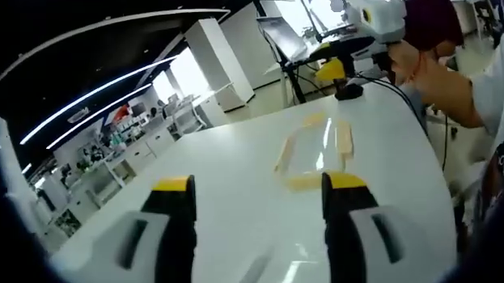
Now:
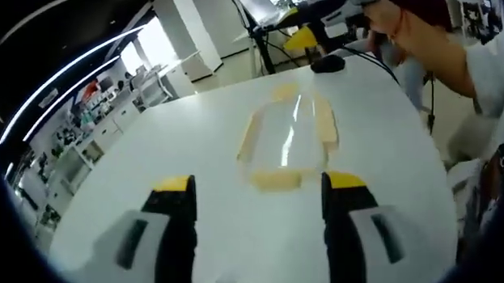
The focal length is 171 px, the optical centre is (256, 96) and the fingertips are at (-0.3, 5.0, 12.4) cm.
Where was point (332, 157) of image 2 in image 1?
[348, 165]
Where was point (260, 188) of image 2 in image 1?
[293, 192]
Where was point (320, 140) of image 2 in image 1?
[340, 154]
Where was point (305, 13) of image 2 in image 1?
[335, 49]
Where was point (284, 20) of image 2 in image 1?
[312, 55]
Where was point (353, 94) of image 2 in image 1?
[368, 116]
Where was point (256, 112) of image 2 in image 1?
[289, 137]
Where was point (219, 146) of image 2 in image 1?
[258, 163]
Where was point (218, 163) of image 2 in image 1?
[257, 176]
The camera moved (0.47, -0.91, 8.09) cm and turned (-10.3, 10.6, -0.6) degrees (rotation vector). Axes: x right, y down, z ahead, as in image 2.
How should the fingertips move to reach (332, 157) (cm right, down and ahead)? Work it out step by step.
Same point in image 1: (348, 165)
Lens distortion: too large to triangulate
Depth by eye ~ 20.9 cm
Right of the camera ~ 10.6 cm
Down from the camera ~ 8.4 cm
Offset = (right, down, depth) - fingertips = (10.6, 8.4, 20.9) - (-0.3, 5.0, 12.4) = (10.9, 3.4, 8.5) cm
Would closing now pinch that exact spot? no
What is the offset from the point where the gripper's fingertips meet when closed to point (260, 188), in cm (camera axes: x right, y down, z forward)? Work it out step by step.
Same point in image 1: (293, 192)
Lens distortion: too large to triangulate
Depth by eye ~ 21.4 cm
Right of the camera ~ 0.5 cm
Down from the camera ~ 12.9 cm
Offset = (right, down, depth) - fingertips = (0.5, 12.9, 21.4) - (-0.3, 5.0, 12.4) = (0.8, 7.9, 9.0) cm
Would closing now pinch that exact spot? no
